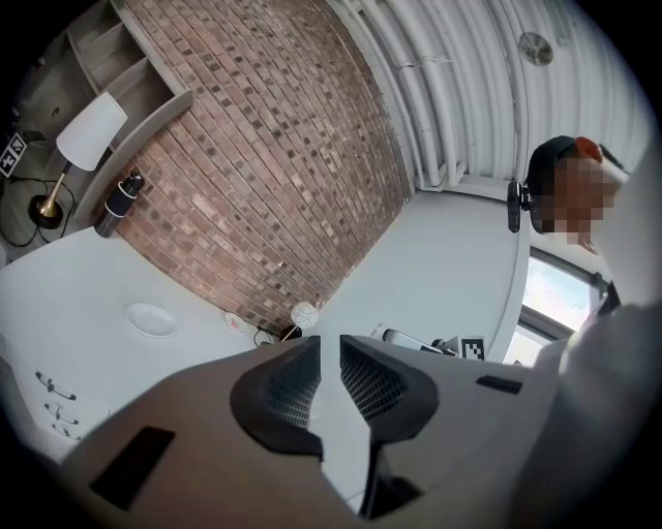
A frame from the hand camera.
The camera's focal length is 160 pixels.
Prompt: the surface at (331,260) vs the surface at (414,159), which is further away
Response: surface at (414,159)

Prompt: distance from camera to the surface at (214,213)? Measure in meters. No need to be exact. Digits only.
Response: 0.57

Prompt: Compute the norm of the vector from the surface at (201,277) to the surface at (221,290). Measure in meters. No need to be exact. Digits only.
Response: 0.12

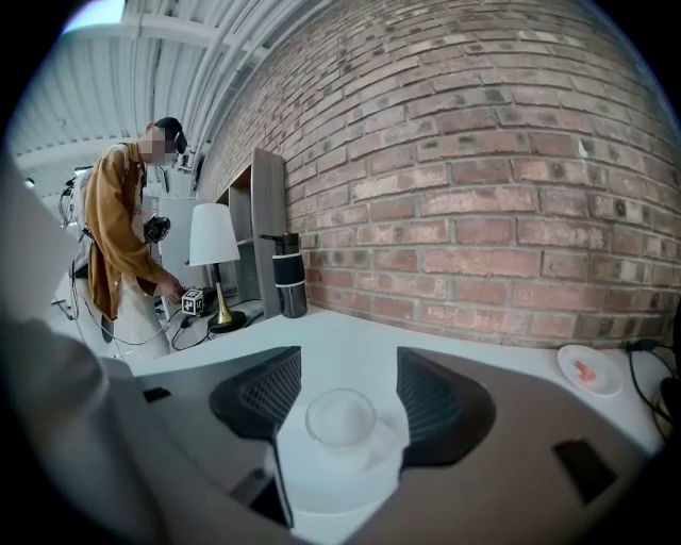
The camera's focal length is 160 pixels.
Prompt: the surface at (349,360) vs the surface at (438,330), which is further away
Response: surface at (438,330)

Prompt: distance from camera to the surface at (379,348)? Measure in meters. No need to be exact. Digits only.
Response: 0.31

Prompt: Compute the norm of the vector from the surface at (248,331) to the surface at (349,360). Measure in meters. No need to be exact. Digits only.
Response: 0.29

